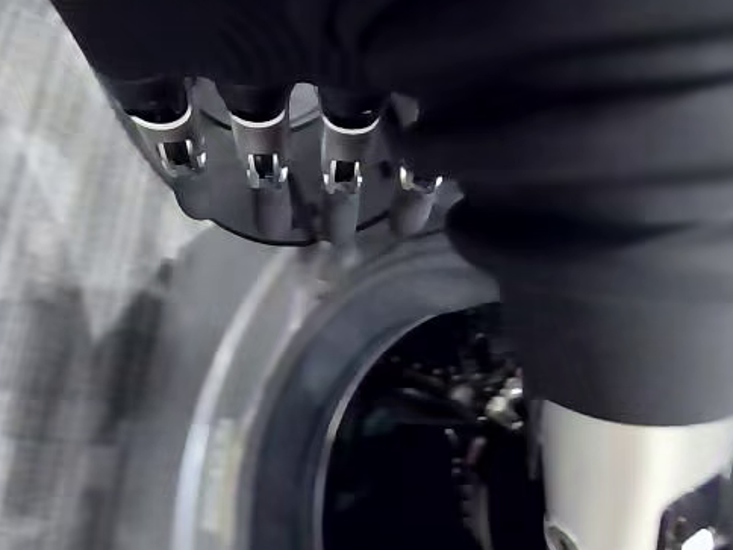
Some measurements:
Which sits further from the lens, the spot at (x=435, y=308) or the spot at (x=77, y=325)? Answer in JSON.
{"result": "spot at (x=77, y=325)"}
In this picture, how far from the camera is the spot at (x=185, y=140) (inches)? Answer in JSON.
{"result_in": 5.5}
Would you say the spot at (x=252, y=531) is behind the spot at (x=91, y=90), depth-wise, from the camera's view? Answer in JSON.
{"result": false}
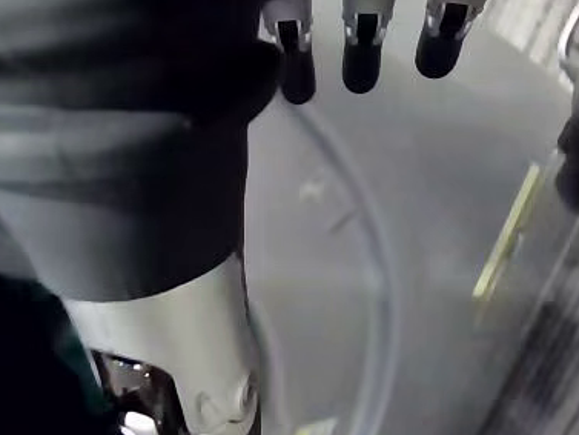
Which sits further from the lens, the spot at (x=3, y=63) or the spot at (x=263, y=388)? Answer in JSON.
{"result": "spot at (x=263, y=388)"}
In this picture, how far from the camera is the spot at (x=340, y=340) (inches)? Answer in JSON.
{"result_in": 11.0}
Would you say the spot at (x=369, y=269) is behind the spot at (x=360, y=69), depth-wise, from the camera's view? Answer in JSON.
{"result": true}
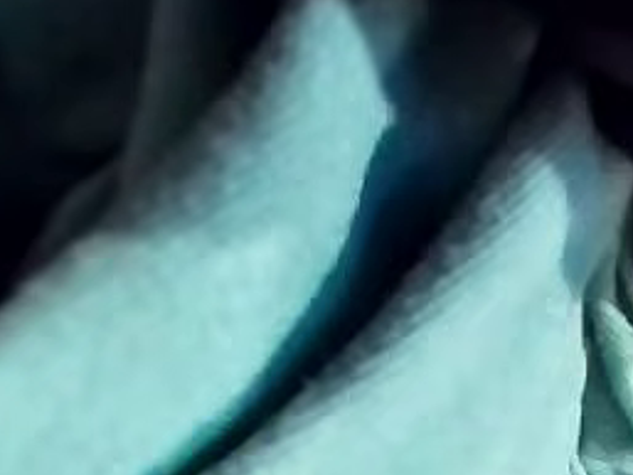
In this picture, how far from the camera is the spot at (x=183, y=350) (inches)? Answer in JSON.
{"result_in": 2.6}
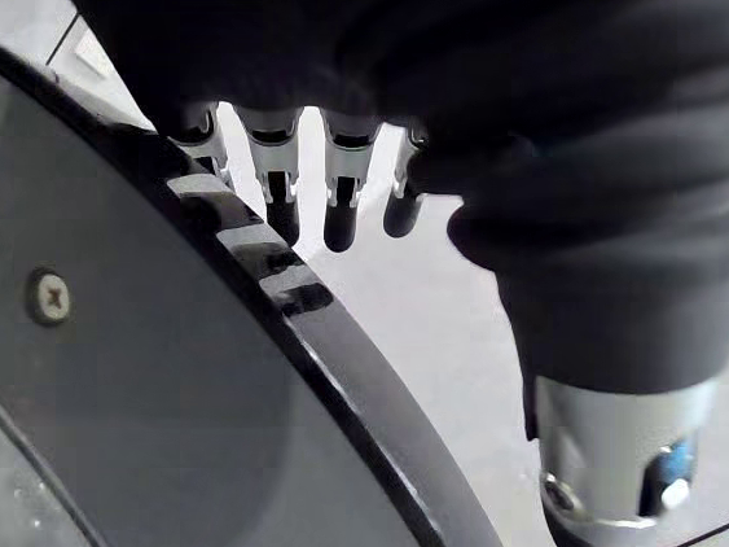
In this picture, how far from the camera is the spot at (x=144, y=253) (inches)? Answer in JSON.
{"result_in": 2.6}
